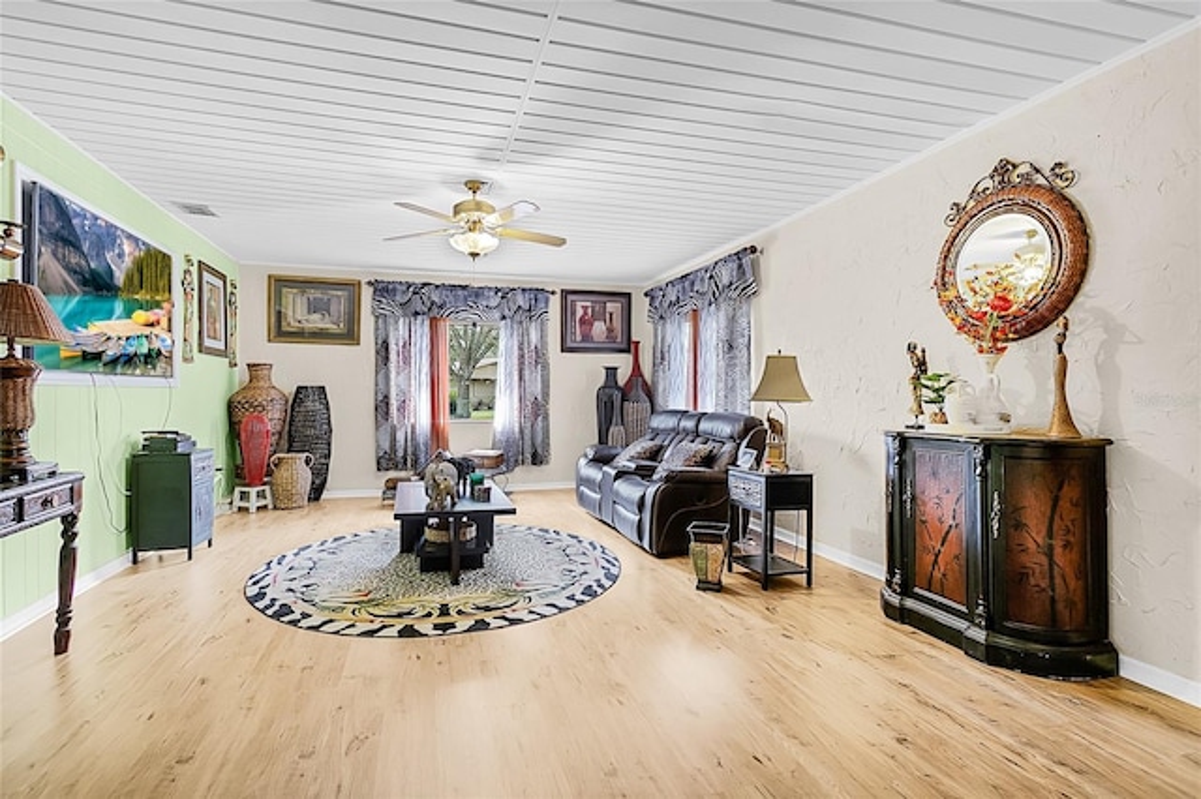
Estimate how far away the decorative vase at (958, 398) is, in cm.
317.4
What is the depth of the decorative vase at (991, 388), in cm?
312.9
